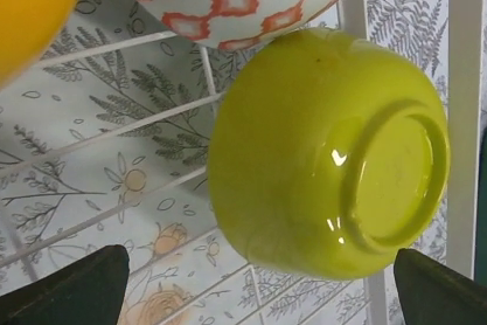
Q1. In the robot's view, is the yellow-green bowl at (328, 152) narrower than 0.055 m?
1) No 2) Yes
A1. 1)

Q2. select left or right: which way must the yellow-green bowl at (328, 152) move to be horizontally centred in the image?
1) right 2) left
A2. 2)

